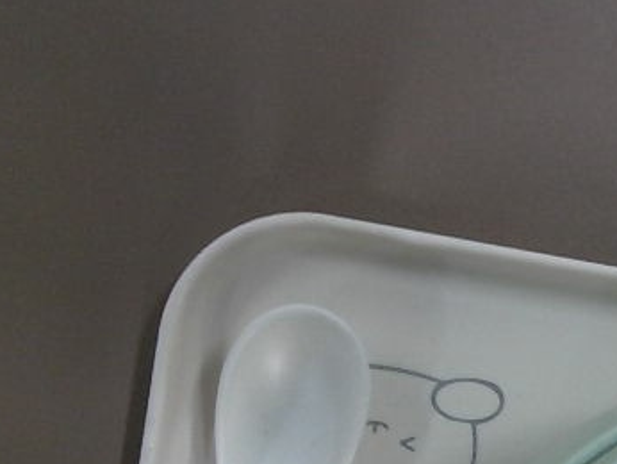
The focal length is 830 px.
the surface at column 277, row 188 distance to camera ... 21.5 cm
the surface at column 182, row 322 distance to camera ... 20.5 cm
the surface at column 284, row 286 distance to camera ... 21.3 cm
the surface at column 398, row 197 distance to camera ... 21.5 cm
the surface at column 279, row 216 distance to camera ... 20.6 cm
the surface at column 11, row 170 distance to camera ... 21.5 cm
